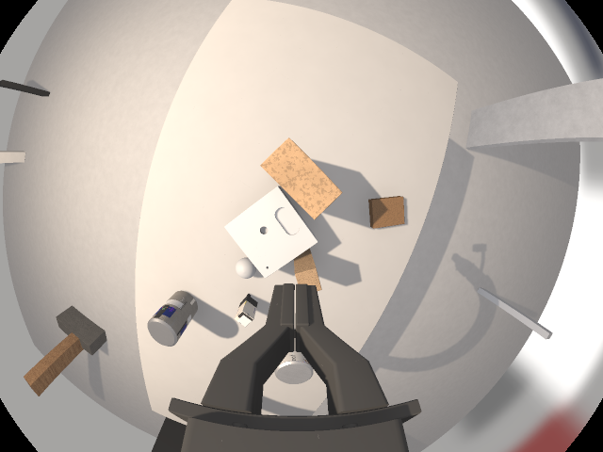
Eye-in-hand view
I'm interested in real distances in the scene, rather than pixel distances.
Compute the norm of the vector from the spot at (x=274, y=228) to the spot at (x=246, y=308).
16.3 centimeters
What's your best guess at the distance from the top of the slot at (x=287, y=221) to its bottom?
0.4 centimeters
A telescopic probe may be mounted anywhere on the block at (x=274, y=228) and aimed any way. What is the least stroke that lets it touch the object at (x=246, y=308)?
7.5 centimeters
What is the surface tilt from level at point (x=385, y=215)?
0 deg
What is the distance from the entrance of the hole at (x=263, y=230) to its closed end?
0.9 centimeters
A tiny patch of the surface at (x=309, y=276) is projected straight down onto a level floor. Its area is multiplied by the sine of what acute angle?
89 deg
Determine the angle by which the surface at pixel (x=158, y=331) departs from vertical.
90 deg
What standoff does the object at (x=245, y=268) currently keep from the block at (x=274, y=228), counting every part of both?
1.1 centimeters
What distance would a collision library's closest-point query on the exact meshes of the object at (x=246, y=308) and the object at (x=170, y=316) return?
10.4 centimeters
